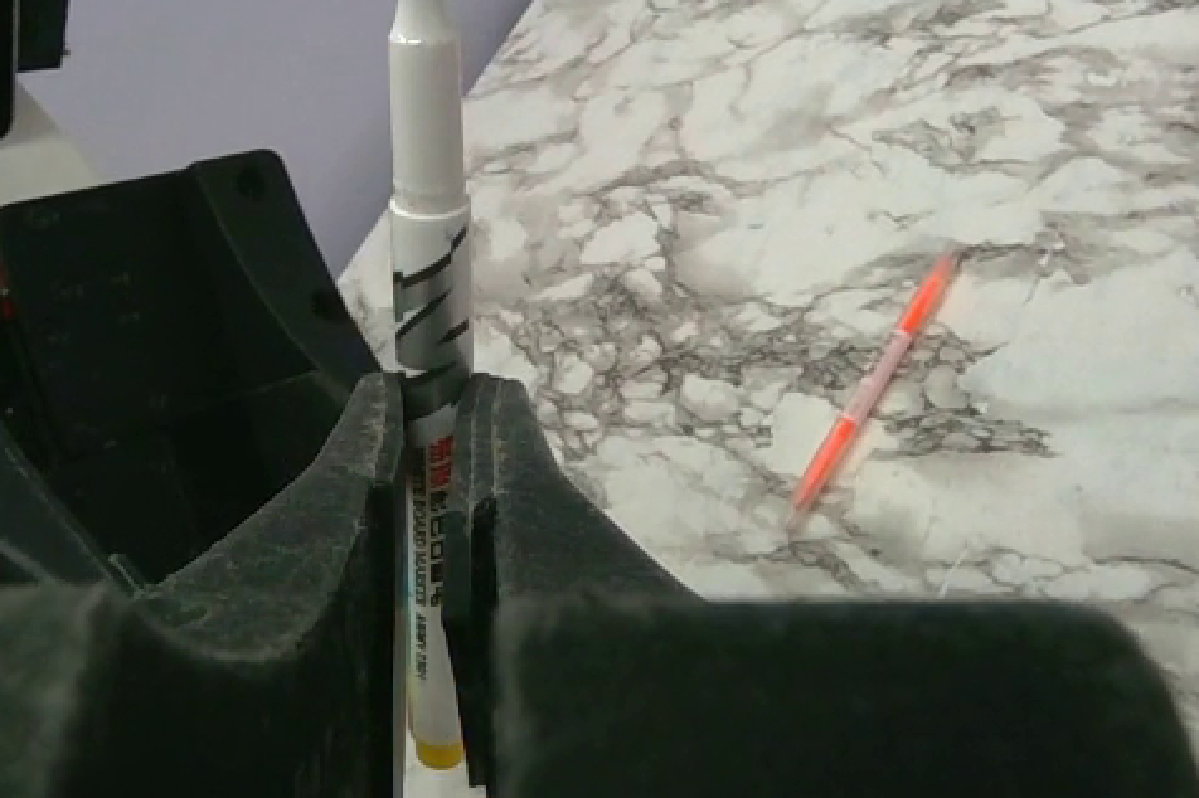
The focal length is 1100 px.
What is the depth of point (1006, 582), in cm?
39.7
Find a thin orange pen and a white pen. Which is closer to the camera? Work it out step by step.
Thin orange pen: pixel (832, 446), depth ≈ 47.2 cm
White pen: pixel (431, 270), depth ≈ 13.3 cm
Comparison: 13.3 < 47.2
Answer: white pen
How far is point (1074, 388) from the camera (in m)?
0.427
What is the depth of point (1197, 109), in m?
0.473
